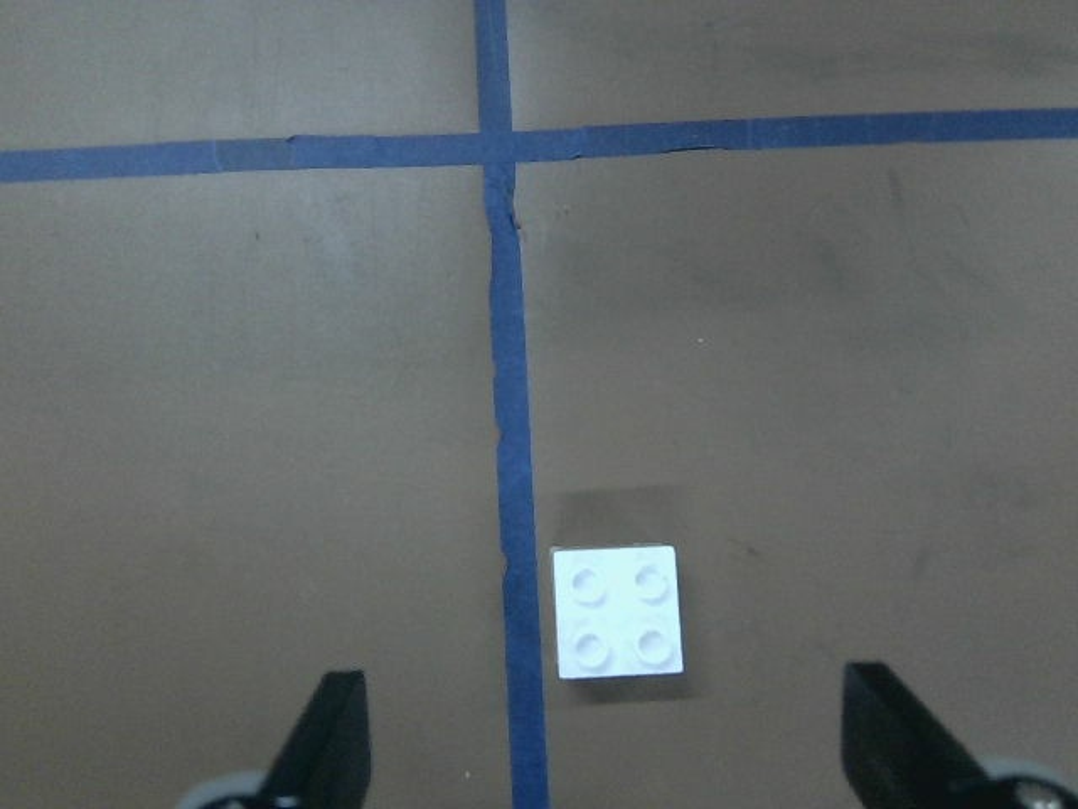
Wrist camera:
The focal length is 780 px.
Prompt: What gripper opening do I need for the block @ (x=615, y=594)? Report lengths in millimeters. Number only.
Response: 31

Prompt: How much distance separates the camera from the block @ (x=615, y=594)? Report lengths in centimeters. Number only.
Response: 20.2

